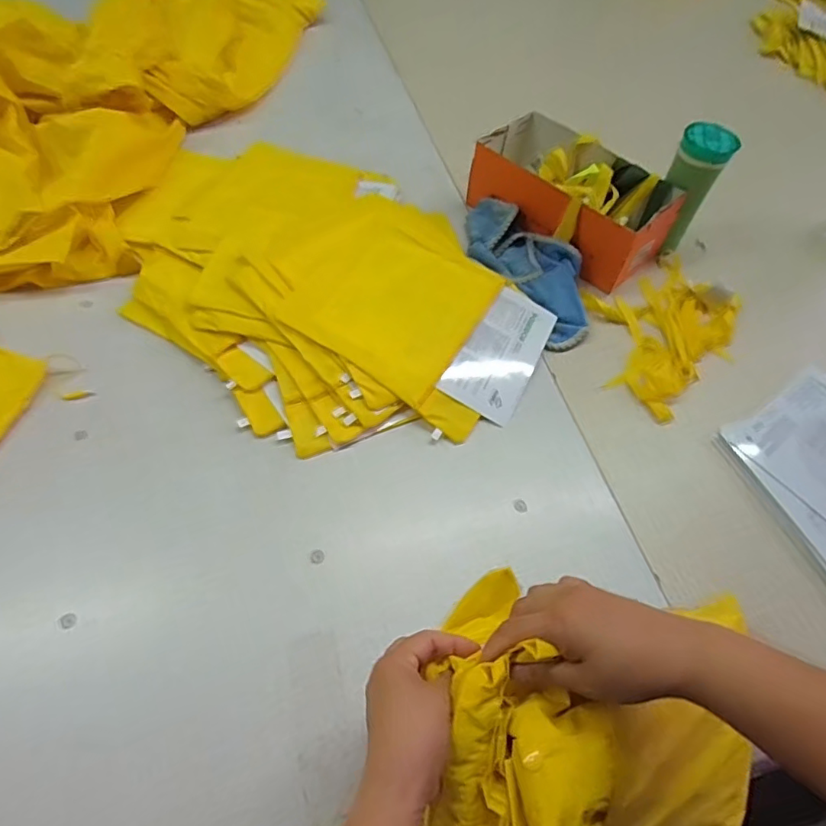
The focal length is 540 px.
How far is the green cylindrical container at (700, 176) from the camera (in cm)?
82.1
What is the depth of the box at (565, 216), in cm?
86.1
